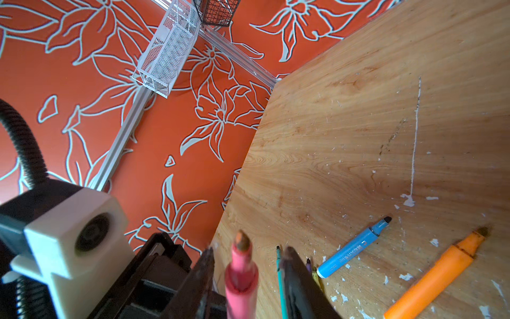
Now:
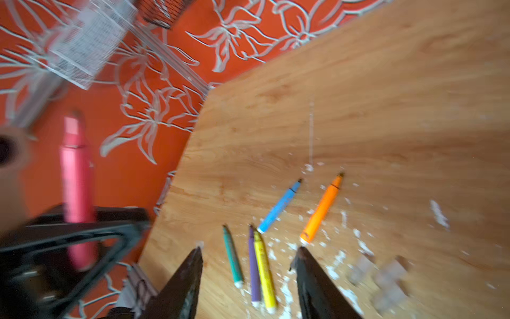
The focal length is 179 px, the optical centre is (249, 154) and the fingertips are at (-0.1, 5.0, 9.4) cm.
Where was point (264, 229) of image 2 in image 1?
[326, 273]
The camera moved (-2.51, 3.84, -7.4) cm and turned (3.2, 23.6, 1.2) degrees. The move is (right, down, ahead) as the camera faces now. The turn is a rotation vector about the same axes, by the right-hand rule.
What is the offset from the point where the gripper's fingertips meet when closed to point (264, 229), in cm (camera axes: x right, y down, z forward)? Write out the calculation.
In image 1: (326, 273)
Lens distortion: small
Without the rotation = (326, 273) rotated by (-3.2, -23.6, -1.2) degrees = (252, 276)
Parallax in y = 276 − 229 = 47 px
Pixels from centre = 276 − 154 = 122 px
Depth = (focal length × move down − pixels from centre × move ahead) / parallax = (179 × 3.84 − 122 × (-7.4)) / 47 = (687.36 − (-902.8)) / 47 = 1590.16 / 47 = 33.8 cm
Right of the camera ≈ 2.9 cm
Down from the camera ≈ 13.3 cm
Offset = (right, down, depth) − fingertips = (2.9, 13.3, 33.8) − (-0.1, 5.0, 9.4) = (3.0, 8.3, 24.4) cm
Between the fingers? no
